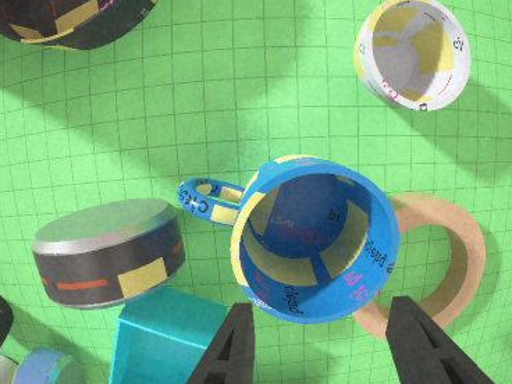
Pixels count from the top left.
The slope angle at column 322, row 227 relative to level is 0°.
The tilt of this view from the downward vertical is 12°.
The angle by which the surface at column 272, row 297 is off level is 89°.
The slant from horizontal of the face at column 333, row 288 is 88°.
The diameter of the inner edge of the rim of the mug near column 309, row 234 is 6.7 centimeters.
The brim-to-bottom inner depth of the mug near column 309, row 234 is 7.4 centimeters.
